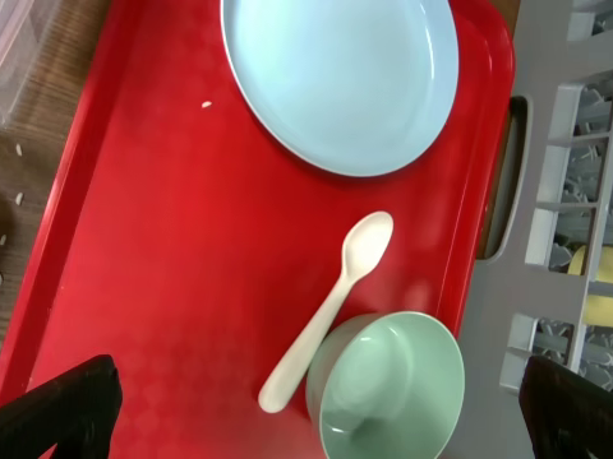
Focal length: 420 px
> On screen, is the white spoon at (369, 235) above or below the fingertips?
above
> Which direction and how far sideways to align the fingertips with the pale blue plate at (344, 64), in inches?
right: 0.6in
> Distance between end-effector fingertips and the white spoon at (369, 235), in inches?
8.3in
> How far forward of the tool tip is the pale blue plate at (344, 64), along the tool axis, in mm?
249mm
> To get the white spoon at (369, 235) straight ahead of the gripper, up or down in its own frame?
down
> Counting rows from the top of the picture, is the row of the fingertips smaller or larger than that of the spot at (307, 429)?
smaller
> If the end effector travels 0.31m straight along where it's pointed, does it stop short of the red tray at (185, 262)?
no
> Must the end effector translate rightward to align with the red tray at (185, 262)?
no
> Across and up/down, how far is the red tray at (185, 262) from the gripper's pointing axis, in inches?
left: 3.3in and down: 2.2in
